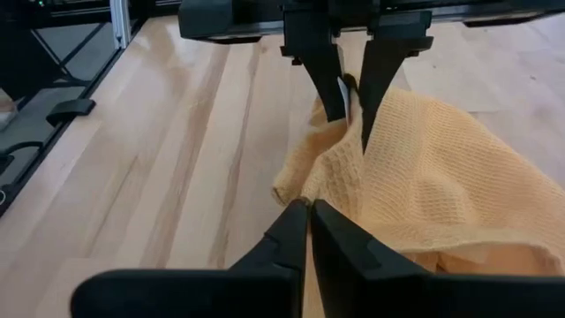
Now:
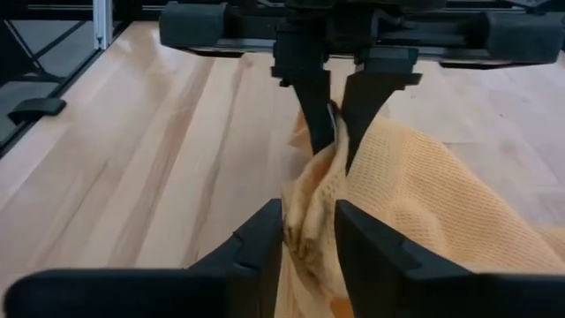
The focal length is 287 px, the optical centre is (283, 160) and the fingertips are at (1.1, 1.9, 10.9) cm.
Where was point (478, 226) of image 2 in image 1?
[509, 193]
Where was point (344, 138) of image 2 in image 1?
[358, 109]
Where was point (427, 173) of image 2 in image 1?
[451, 143]
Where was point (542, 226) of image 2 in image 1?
out of view
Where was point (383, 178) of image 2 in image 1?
[405, 150]
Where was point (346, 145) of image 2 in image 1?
[360, 116]
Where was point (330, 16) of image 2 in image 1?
out of view
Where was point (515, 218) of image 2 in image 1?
[548, 184]
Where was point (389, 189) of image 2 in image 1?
[412, 160]
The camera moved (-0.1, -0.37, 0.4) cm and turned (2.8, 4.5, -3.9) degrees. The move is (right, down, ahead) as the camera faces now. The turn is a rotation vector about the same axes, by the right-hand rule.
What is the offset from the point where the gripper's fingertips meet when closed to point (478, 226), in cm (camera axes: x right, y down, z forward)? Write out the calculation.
Same point in image 1: (509, 193)
Lens distortion: small
With the camera's turn undone = (509, 193) rotated by (-2.8, -4.5, 3.9) degrees = (473, 219)
Shift in y = 219 - 226 = -7 px, too small to triangulate
Depth by eye ≈ 21.1 cm
Right of the camera ≈ 14.6 cm
Down from the camera ≈ 4.9 cm
From the fingertips = (right, down, depth) - fingertips = (14.6, 4.9, 21.1) - (1.1, 1.9, 10.9) = (13.5, 3.0, 10.2) cm
If I closed now, would that point be between the fingertips? no
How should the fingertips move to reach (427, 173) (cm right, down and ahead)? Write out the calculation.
Same point in image 1: (451, 143)
Lens distortion: small
With the camera's turn undone = (451, 143) rotated by (-2.8, -4.5, 3.9) degrees = (422, 168)
Shift in x = 422 - 427 = -5 px, too small to triangulate
Depth by eye ≈ 23.8 cm
Right of the camera ≈ 12.1 cm
Down from the camera ≈ 1.1 cm
From the fingertips = (right, down, depth) - fingertips = (12.1, 1.1, 23.8) - (1.1, 1.9, 10.9) = (11.0, -0.8, 12.9) cm
If I closed now, would that point be between the fingertips? no
